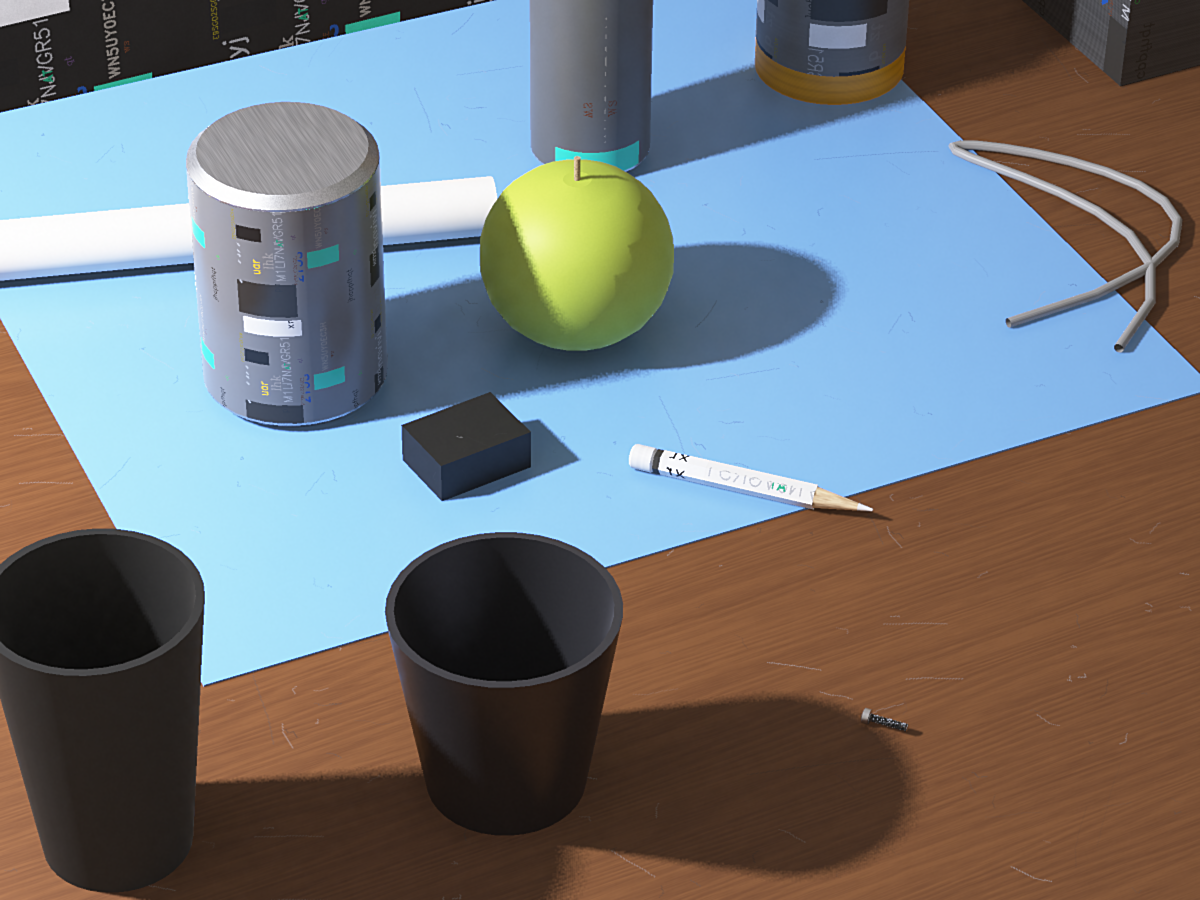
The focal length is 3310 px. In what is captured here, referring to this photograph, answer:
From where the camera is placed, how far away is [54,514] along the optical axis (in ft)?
4.154

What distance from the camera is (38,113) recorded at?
4.886 feet

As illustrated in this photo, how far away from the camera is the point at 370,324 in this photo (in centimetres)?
129.6

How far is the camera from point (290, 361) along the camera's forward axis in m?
1.284

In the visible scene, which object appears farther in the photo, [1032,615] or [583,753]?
[1032,615]

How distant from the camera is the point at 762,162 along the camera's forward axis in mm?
1463

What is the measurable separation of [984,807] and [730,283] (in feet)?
1.056

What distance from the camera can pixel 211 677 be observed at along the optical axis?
1.192 metres

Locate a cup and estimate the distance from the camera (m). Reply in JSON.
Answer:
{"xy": [111, 720], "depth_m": 1.050}

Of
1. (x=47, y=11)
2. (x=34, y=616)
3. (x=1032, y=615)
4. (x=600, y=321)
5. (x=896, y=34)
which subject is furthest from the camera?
(x=47, y=11)

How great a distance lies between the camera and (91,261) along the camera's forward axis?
1.377 m

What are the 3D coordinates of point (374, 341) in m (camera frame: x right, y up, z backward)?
(-0.089, 0.043, -1.304)

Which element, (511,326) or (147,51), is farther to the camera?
(147,51)

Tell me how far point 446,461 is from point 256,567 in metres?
0.084

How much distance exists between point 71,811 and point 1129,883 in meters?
0.354

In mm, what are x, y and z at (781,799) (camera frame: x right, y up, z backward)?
(63, -121, -1147)

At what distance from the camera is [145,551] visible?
1089 mm

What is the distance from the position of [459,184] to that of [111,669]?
41.8cm
